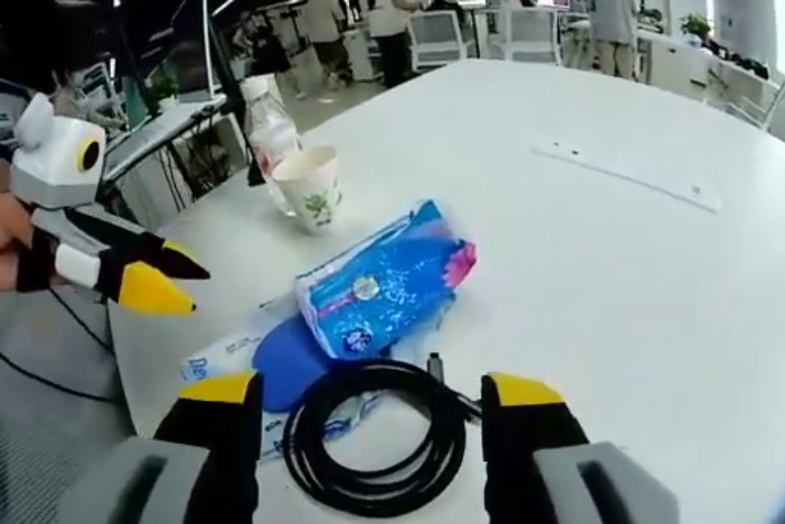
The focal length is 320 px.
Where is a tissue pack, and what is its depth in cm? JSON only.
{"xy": [380, 275], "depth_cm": 24.4}
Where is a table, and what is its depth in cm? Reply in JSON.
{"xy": [623, 299], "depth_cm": 19.6}
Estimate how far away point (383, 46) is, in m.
2.857
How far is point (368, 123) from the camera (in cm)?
62.2
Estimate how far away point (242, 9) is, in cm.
398.6
